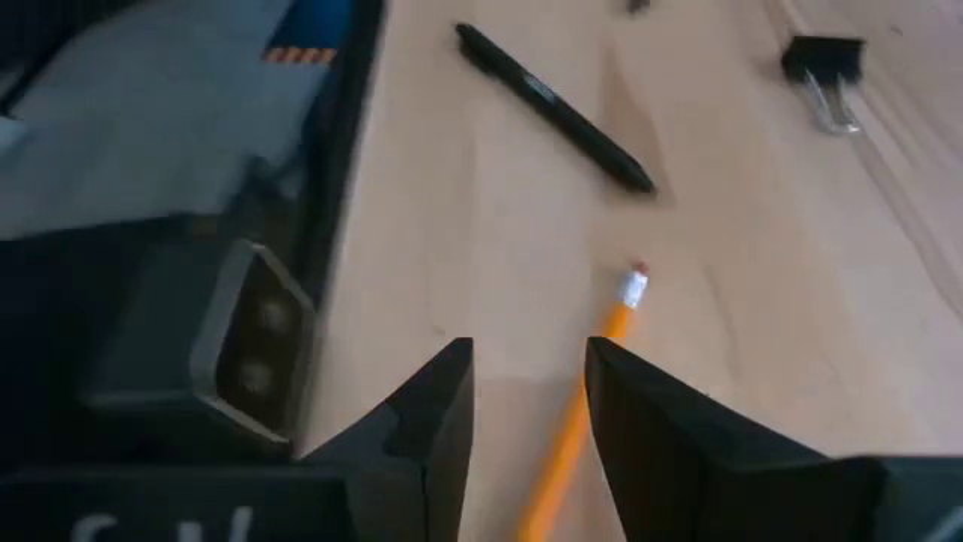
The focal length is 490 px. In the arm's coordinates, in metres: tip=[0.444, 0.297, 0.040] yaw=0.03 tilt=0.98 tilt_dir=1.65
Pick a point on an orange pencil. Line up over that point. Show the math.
Orange pencil: at (563, 459)
Going straight down, the gripper lands at: (538, 417)
Offset right in the picture ~ 0.007 m
Offset up in the picture ~ -0.012 m
Picture right, in the arm's axes = (cos(yaw), sin(yaw)) = (cos(0.03), sin(0.03)) = (1.000, 0.030)
Picture up, in the arm's axes = (-sin(yaw), cos(yaw)) = (-0.030, 1.000)
Move = offset right * picture right + offset up * picture up = 0.007 * (1.000, 0.030) + (-0.012) * (-0.030, 1.000) = (0.007, -0.012) m
Target = tip + move = (0.444, 0.297) + (0.007, -0.012) = (0.451, 0.285) m
Distance to move = sqrt(0.007**2 + (-0.012)**2) = 0.014 m
Lined up before the move (within 0.02 m)? 0.014 < 0.02, so yes
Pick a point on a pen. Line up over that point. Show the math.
Pen: at (483, 53)
Going straight down, the gripper lands at: (538, 417)
Offset right in the picture ~ -0.017 m
Offset up in the picture ~ 0.176 m
Picture right, in the arm's axes = (cos(yaw), sin(yaw)) = (cos(0.03), sin(0.03)) = (1.000, 0.030)
Picture up, in the arm's axes = (-sin(yaw), cos(yaw)) = (-0.030, 1.000)
Move = offset right * picture right + offset up * picture up = -0.017 * (1.000, 0.030) + 0.176 * (-0.030, 1.000) = (-0.022, 0.175) m
Target = tip + move = (0.444, 0.297) + (-0.022, 0.175) = (0.422, 0.472) m
Distance to move = sqrt((-0.022)**2 + 0.175**2) = 0.176 m
Lined up before the move (within 0.02 m)? 0.176 >= 0.02, so no
